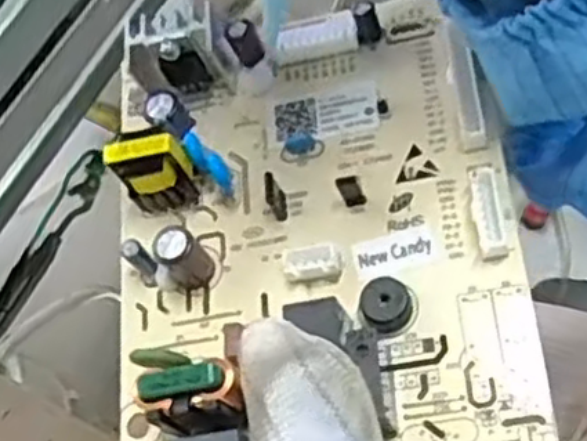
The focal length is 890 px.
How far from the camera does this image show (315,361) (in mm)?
172

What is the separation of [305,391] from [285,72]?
0.339ft

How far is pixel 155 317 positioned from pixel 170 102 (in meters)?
0.055

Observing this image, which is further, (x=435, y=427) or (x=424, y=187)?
(x=424, y=187)

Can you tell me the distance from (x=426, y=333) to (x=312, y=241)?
0.038m

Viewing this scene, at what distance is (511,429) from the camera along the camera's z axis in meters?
0.188

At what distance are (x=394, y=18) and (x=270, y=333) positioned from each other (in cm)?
10.7

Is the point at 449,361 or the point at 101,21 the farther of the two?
the point at 101,21

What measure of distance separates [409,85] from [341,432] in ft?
0.335

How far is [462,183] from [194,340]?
0.076 m

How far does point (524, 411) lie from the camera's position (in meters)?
0.188

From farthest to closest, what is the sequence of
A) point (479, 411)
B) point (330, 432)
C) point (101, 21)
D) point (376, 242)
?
point (101, 21) > point (376, 242) > point (479, 411) > point (330, 432)

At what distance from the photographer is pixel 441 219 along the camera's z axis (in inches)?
8.40

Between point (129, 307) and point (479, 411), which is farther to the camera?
point (129, 307)

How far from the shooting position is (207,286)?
0.730 ft

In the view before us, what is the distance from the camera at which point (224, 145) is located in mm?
240

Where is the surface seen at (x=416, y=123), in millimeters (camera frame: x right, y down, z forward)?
(31, -25, 227)

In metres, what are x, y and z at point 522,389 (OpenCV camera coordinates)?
(0.050, 0.037, 0.191)

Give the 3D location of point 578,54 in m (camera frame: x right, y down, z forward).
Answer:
(0.059, -0.035, 0.184)

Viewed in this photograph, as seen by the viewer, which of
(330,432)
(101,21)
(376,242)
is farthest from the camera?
(101,21)

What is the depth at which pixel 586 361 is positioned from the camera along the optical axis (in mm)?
472

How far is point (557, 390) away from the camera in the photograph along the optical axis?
46.3cm

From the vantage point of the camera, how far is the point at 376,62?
0.238 metres
